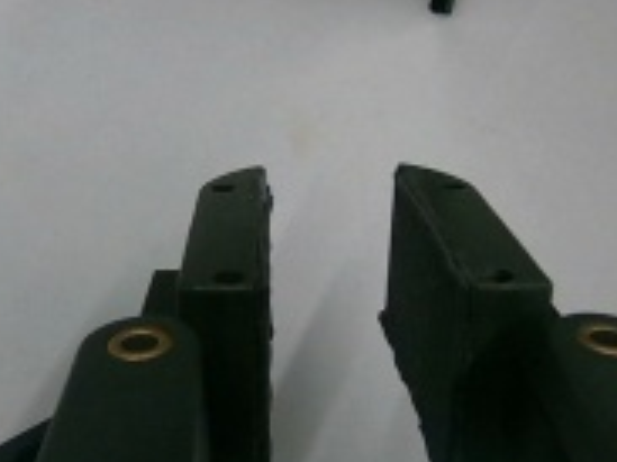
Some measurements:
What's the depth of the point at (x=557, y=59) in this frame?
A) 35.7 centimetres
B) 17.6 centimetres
B) 17.6 centimetres
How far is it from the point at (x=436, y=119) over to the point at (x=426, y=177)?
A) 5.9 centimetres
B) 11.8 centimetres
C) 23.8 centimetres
A) 5.9 centimetres
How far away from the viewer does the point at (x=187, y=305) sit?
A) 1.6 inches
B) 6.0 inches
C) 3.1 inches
C) 3.1 inches
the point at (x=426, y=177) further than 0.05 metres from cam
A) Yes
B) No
A) Yes
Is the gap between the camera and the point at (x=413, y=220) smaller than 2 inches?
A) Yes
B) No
B) No
